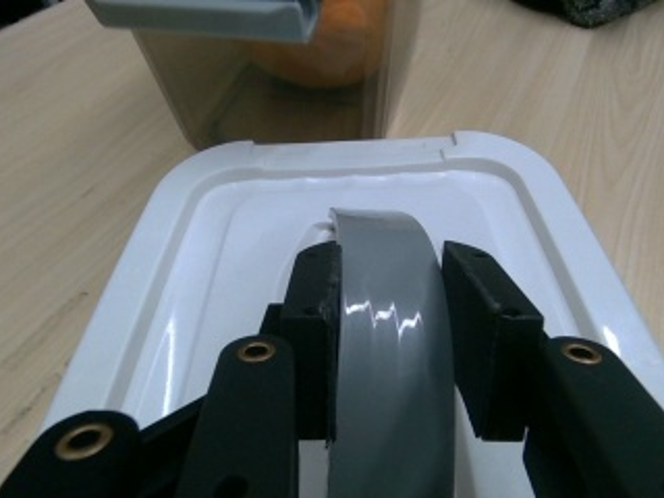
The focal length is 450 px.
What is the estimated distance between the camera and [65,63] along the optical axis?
1.255 feet

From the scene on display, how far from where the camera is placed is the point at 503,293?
78mm

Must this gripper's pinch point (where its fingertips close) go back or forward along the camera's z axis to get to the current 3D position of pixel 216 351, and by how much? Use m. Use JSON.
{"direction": "forward", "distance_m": 0.078}

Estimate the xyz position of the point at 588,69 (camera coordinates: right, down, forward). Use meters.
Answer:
(0.195, -0.136, 0.332)

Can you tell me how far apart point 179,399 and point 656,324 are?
207 mm

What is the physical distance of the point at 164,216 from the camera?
224 millimetres

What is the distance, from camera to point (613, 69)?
330mm

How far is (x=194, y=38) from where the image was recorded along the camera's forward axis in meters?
0.219

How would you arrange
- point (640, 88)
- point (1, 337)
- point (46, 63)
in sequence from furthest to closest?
point (46, 63) → point (640, 88) → point (1, 337)

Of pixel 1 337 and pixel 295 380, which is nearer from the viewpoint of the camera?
pixel 295 380

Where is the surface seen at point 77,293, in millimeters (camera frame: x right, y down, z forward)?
(-125, 22, 226)

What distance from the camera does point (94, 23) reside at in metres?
0.432

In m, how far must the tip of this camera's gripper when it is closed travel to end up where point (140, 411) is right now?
0.120

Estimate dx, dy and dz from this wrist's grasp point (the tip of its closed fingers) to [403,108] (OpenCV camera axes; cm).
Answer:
(3.6, -10.0, 20.1)

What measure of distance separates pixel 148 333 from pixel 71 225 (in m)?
0.109

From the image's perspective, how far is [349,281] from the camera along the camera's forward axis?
0.306 ft

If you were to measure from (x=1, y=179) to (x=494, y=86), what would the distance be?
337 mm

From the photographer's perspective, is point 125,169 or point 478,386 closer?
point 478,386

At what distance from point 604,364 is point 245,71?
0.213 m

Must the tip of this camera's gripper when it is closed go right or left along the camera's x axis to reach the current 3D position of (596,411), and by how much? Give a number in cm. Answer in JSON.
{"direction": "right", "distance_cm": 1.9}

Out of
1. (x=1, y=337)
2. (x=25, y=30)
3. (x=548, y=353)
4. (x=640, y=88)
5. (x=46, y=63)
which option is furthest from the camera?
(x=25, y=30)

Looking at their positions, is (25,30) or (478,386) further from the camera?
(25,30)

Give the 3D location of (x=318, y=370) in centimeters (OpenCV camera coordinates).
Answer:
(-0.2, 2.0, 7.5)

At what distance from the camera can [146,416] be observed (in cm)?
17.0

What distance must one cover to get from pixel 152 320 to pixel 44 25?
1.289 feet

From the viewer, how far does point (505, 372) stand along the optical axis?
0.242ft
